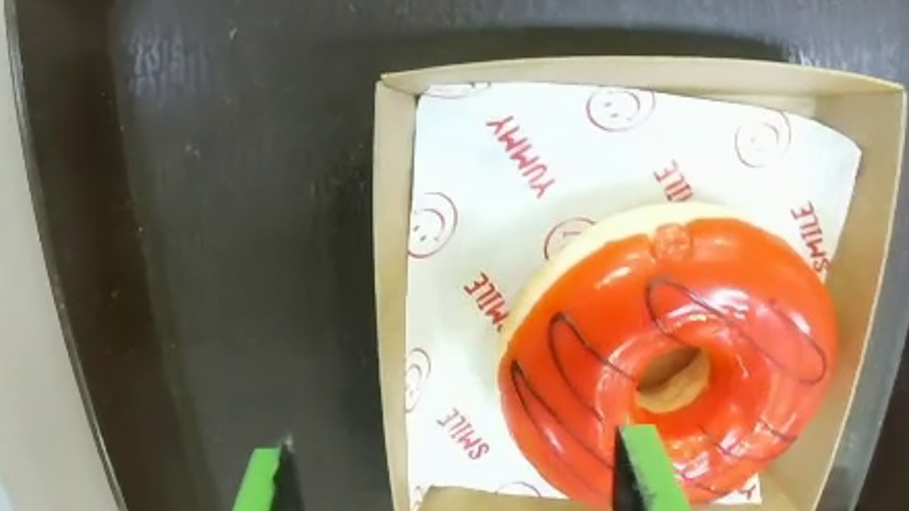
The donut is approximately 85 millimeters in width.
